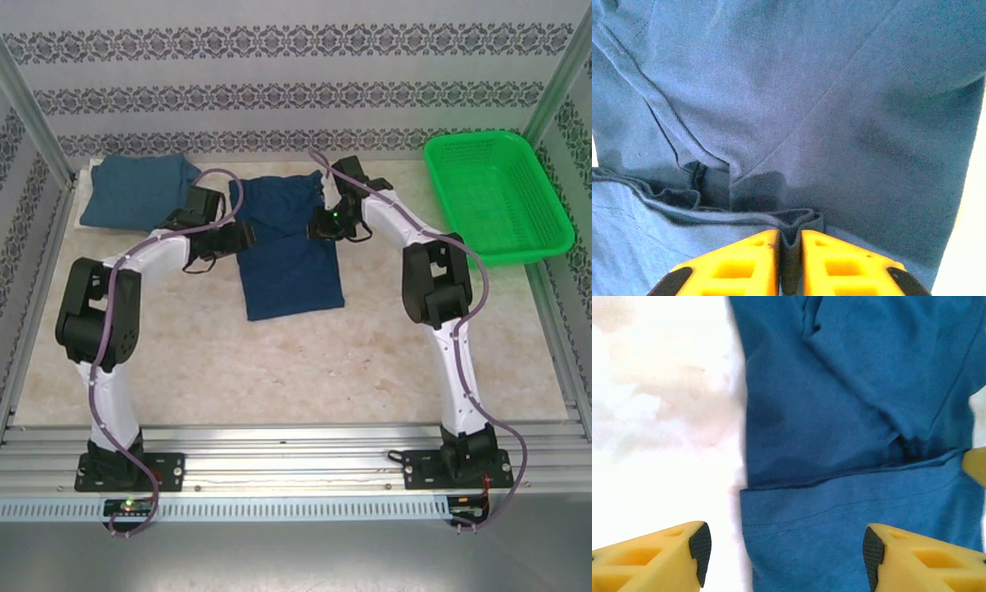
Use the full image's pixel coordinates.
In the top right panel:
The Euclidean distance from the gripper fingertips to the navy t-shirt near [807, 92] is 5.9cm.
